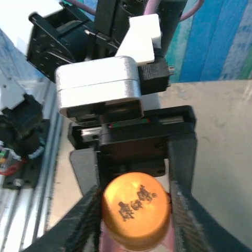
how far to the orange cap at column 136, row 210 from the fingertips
About 1.1 centimeters
